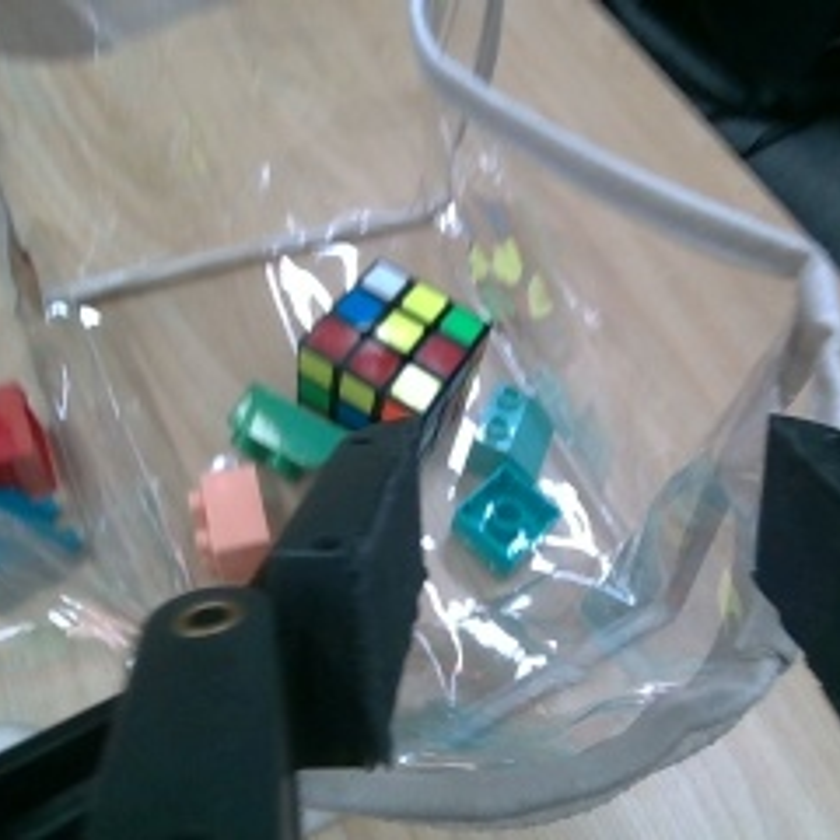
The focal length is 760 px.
(1) To tow the red block at 5,460 farther from the blue block at 505,516, which way should the robot drag it, right or left?
Solution: left
(2) If the arm swaps the places of the pink block at 225,502 and the red block at 5,460, which way does the red block at 5,460 travel in the image, right or left?
Solution: right
(3) Which of the teal block at 516,428 or the pink block at 225,502 does not have the other one to its left, from the camera's view?
Solution: the pink block
